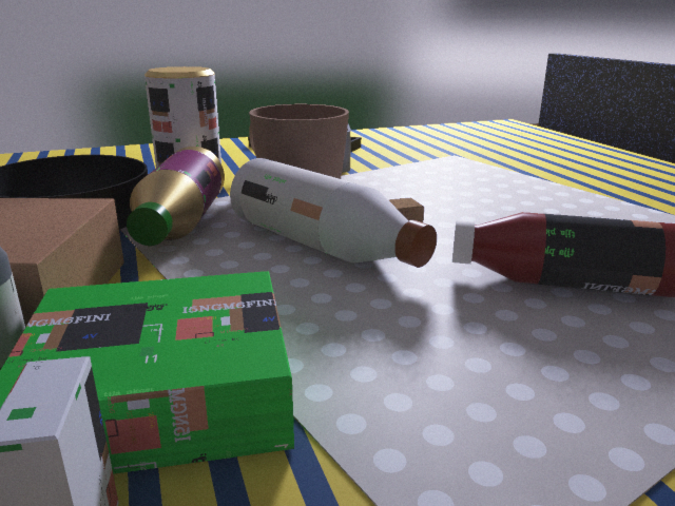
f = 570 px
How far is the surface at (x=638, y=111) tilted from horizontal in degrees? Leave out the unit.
90
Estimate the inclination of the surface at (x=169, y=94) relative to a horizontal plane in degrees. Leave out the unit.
90
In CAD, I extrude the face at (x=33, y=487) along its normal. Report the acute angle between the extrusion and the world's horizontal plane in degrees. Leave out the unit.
0
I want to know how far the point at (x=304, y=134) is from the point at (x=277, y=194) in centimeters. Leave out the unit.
11.1
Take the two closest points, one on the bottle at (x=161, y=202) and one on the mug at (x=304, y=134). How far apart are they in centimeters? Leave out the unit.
3.9
